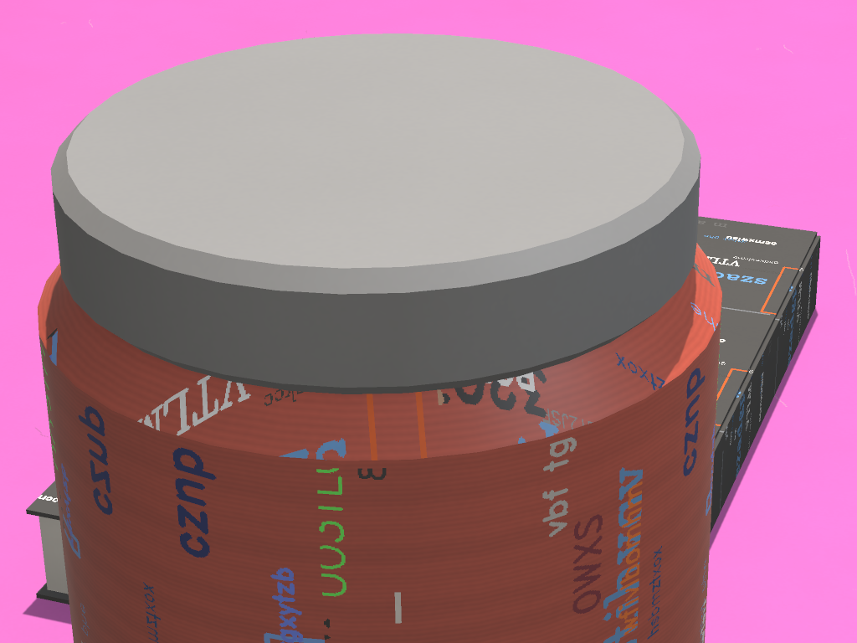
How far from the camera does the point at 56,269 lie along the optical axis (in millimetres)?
266

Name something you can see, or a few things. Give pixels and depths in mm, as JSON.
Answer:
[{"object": "jar", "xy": [382, 351], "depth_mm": 223}]

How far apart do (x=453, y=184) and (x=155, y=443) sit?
0.144ft

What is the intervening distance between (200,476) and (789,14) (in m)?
0.56

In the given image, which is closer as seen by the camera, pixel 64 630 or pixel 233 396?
pixel 233 396

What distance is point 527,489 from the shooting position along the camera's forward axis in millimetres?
230

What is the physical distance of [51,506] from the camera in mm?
426

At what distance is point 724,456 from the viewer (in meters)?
0.46

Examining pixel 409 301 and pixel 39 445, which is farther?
pixel 39 445

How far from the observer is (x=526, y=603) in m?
0.24

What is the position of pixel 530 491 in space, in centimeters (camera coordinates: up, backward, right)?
(-1.8, -23.1, 1.1)

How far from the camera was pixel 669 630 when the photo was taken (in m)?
0.26

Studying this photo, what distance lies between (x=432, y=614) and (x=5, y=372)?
30.7 cm

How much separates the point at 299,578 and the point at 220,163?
0.161 feet

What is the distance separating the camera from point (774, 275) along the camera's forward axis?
0.52 m

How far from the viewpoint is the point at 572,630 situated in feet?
0.79

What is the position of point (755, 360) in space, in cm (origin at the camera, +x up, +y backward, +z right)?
(-0.9, -47.9, 7.4)

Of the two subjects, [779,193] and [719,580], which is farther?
[779,193]
